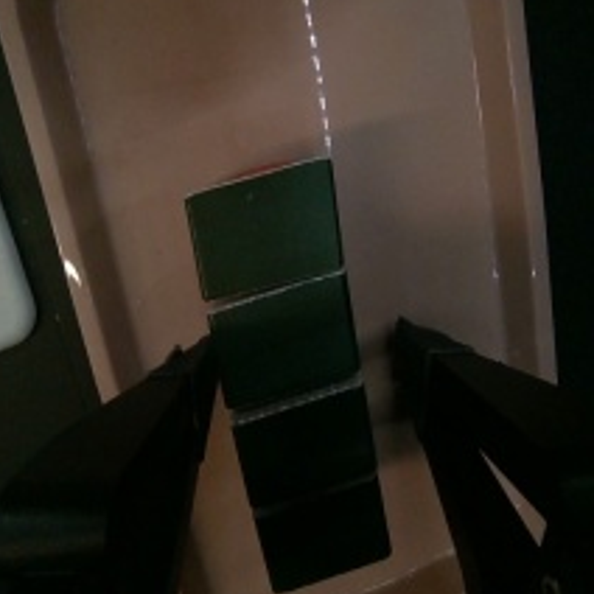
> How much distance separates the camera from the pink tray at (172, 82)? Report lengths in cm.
It's 14 centimetres away.
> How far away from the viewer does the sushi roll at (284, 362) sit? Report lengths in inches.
Roughly 5 inches.
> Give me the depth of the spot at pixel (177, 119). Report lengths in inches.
About 6 inches from the camera.
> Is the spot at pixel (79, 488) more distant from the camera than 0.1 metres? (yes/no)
No.
